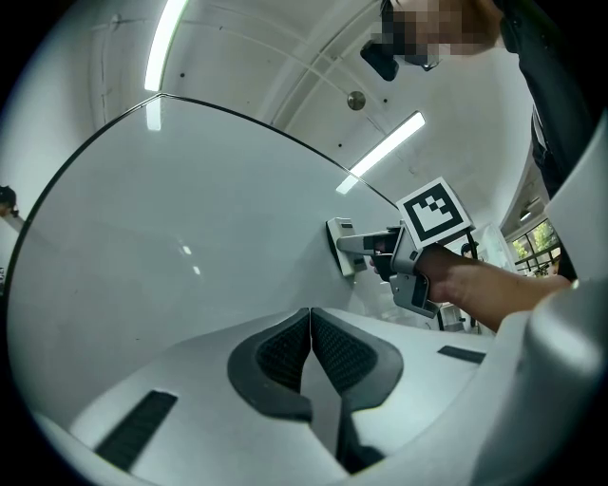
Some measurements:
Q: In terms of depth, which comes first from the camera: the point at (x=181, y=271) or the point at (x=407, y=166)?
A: point at (x=181, y=271)
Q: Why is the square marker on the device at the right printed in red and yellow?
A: It isn't red and yellow; the marker is black and white.
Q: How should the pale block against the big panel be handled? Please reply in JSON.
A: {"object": "pale block against the panel", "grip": "hold it firmly by its sides", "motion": "keep it flat and move it smoothly along the surface", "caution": "press gently to avoid scratching the panel"}
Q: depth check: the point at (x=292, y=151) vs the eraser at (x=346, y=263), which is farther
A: point at (x=292, y=151)
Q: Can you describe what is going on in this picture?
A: A wide fisheye view shows a gripper's dark, textured fingers in front of a large, glossy pale panel. On the right, a person reaches in with a hand-held device carrying a black-and-white square marker, next to a pale block against the panel. Bright strip lights hang from the white ceiling above.
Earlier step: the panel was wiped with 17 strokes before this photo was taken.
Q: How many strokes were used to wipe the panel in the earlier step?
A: The panel was wiped with 17 strokes.
